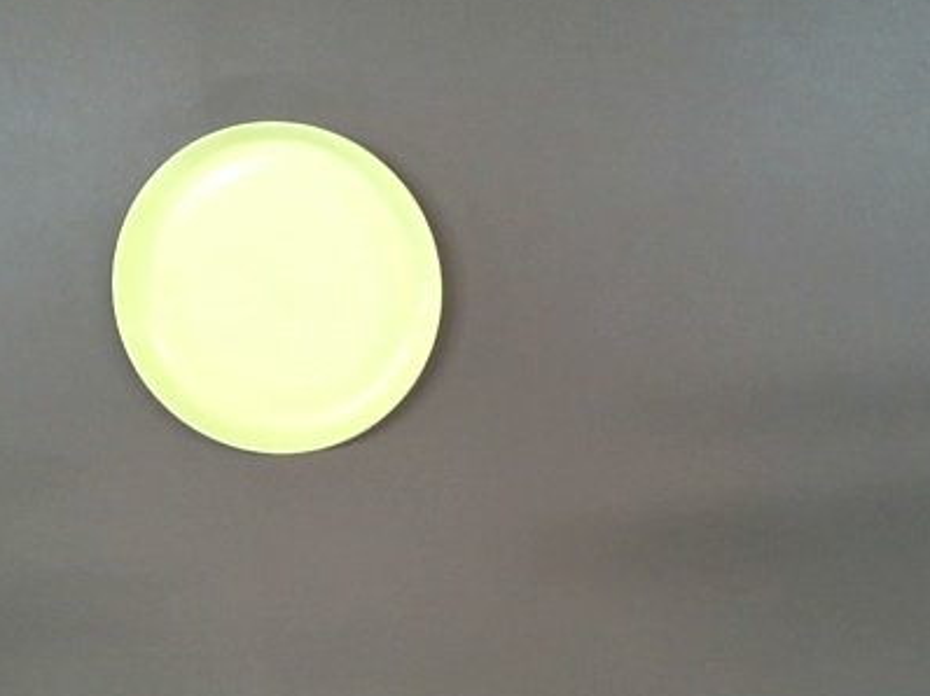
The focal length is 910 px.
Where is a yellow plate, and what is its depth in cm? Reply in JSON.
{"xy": [276, 262], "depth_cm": 51.4}
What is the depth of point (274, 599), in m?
0.565
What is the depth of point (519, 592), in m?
0.557
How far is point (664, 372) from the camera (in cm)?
52.6
